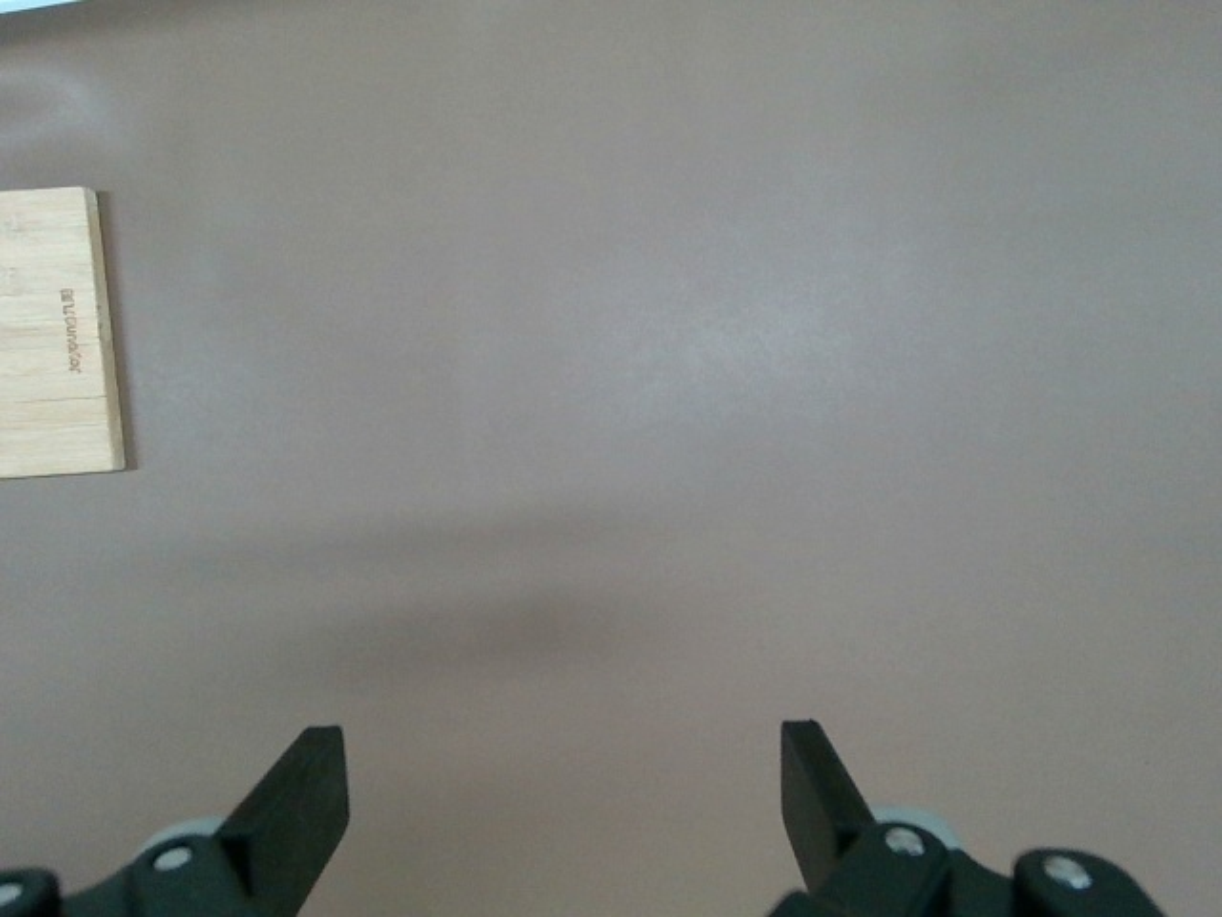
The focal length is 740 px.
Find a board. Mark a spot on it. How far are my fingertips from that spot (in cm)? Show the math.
Where the fingertips would meet: pixel (566, 730), depth ≈ 16.4 cm
Board: pixel (62, 425), depth ≈ 61.8 cm
Ahead = object depth - fingertip depth = 61.8 - 16.4 = 45.4 cm
Right of the fingertips ≈ -45.6 cm
Down from the fingertips ≈ -9.1 cm
Straight-line distance = √(ahead² + right² + down²) = √(45.4² + (-45.6)² + (-9.1)²) = 65.0 cm
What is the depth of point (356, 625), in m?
0.645
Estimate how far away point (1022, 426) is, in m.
0.621
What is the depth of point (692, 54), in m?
0.606
